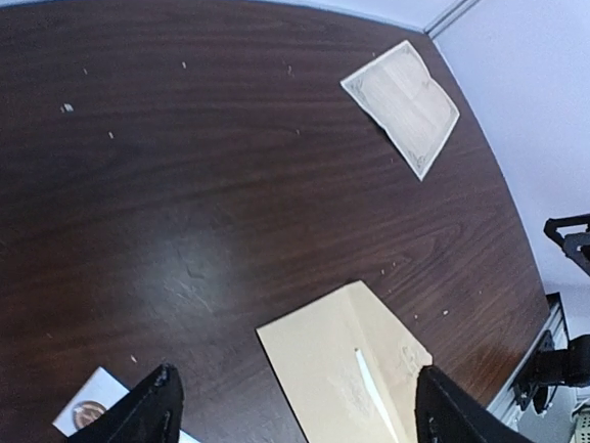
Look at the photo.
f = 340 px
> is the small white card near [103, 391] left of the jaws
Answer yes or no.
Yes.
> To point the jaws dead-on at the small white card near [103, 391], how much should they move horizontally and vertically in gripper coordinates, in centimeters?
To line the gripper up with the small white card near [103, 391] in its own frame, it should move 15.2 centimeters to the left and 13.3 centimeters down.
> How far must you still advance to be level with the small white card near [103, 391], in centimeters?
Measured along the approach axis, the fingertips are short of the small white card near [103, 391] by 7.2 centimeters.
